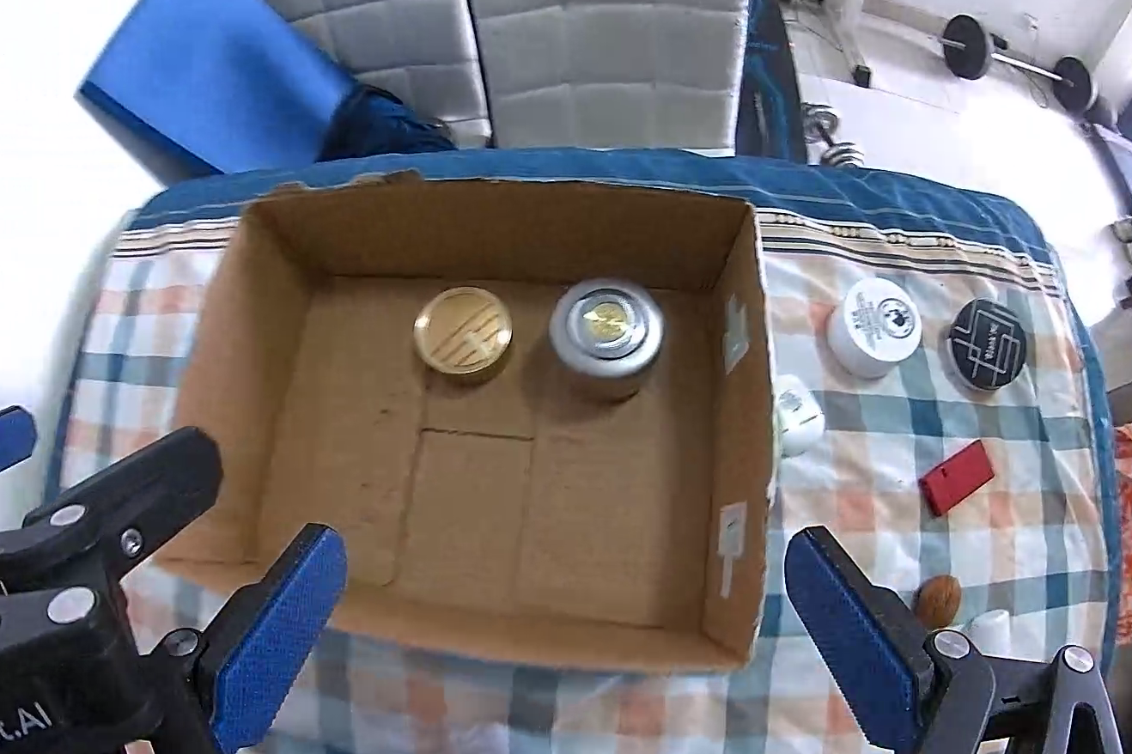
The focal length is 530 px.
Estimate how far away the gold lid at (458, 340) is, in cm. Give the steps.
True size ~ 6.3 cm
Edges: (445, 374), (480, 287)
Size in the image = sqrt((480 - 445)**2 + (374 - 287)**2) = 94 px
Depth = focal length * true size / size in the image = 530 * 6.3 / 94 = 35.5 cm
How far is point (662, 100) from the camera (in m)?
0.704
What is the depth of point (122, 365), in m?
0.382
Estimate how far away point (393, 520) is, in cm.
32.5
